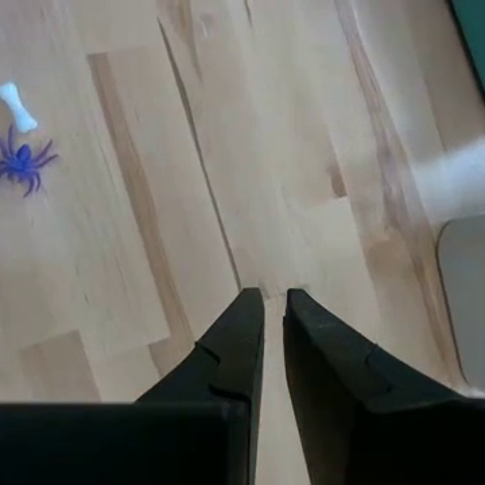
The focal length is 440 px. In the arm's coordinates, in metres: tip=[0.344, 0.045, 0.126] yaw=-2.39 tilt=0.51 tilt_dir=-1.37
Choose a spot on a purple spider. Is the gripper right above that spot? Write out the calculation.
Purple spider: at (18, 160)
Spot straight below the gripper: (190, 291)
Gap right in the picture ≈ -0.086 m
Gap up in the picture ≈ 0.064 m
Picture right, in the arm's axes = (cos(yaw), sin(yaw)) = (cos(-2.39), sin(-2.39)) = (-0.731, -0.683)
Picture up, in the arm's axes = (-sin(yaw), cos(yaw)) = (0.683, -0.731)
Move = gap right × picture right + gap up × picture up = -0.086 × (-0.731, -0.683) + 0.064 × (0.683, -0.731) = (0.107, 0.012) m
Goal = tip + move = (0.344, 0.045) + (0.107, 0.012) = (0.451, 0.057) m
Length of the move = √(0.107² + 0.012²) = 0.108 m
Lined up (within 0.02 m)? 0.108 ≥ 0.02, so no
